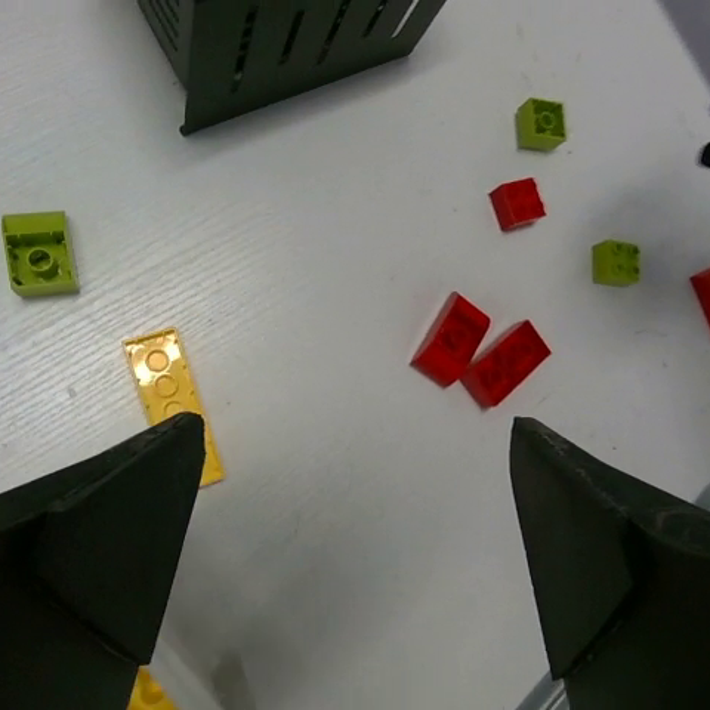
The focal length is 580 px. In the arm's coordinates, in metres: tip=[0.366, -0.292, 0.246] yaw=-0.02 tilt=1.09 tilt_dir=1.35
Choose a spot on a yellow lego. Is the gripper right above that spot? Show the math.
Yellow lego: at (157, 361)
Where the gripper would land: (239, 445)
Gap right in the image ≈ -0.052 m
Gap up in the image ≈ 0.049 m
Image right, in the arm's axes = (cos(yaw), sin(yaw)) = (cos(-0.02), sin(-0.02)) = (1.000, -0.020)
Image up, in the arm's axes = (-sin(yaw), cos(yaw)) = (0.020, 1.000)
Move = gap right × image right + gap up × image up = -0.052 × (1.000, -0.020) + 0.049 × (0.020, 1.000) = (-0.051, 0.050) m
Target = tip + move = (0.366, -0.292) + (-0.051, 0.050) = (0.315, -0.242) m
Distance to move = √((-0.051)² + 0.050²) = 0.071 m
Lined up (within 0.02 m)? 0.071 ≥ 0.02, so no
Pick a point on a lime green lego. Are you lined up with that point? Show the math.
Lime green lego: at (39, 252)
Where the gripper would land: (239, 445)
Gap right in the image ≈ -0.118 m
Gap up in the image ≈ 0.105 m
Image right, in the arm's axes = (cos(yaw), sin(yaw)) = (cos(-0.02), sin(-0.02)) = (1.000, -0.020)
Image up, in the arm's axes = (-sin(yaw), cos(yaw)) = (0.020, 1.000)
Move = gap right × image right + gap up × image up = -0.118 × (1.000, -0.020) + 0.105 × (0.020, 1.000) = (-0.116, 0.107) m
Target = tip + move = (0.366, -0.292) + (-0.116, 0.107) = (0.250, -0.185) m
Distance to move = √((-0.116)² + 0.107²) = 0.158 m
Lined up (within 0.02 m)? 0.158 ≥ 0.02, so no
